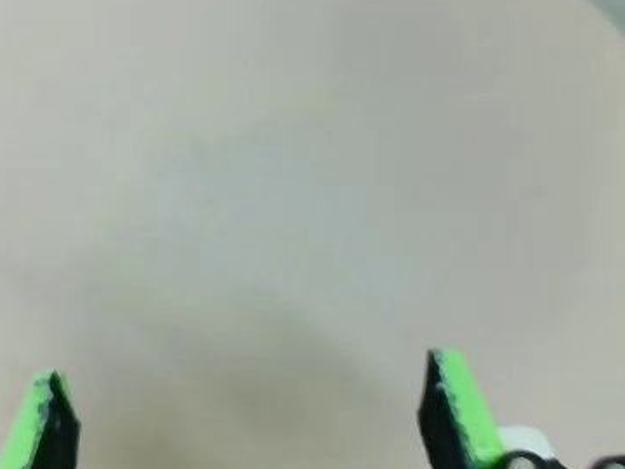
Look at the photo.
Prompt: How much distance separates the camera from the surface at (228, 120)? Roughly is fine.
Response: 0.29 m

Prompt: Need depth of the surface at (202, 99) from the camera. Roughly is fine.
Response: 0.28 m

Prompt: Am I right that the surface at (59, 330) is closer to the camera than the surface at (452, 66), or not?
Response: yes

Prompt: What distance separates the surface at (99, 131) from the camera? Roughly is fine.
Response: 0.27 m

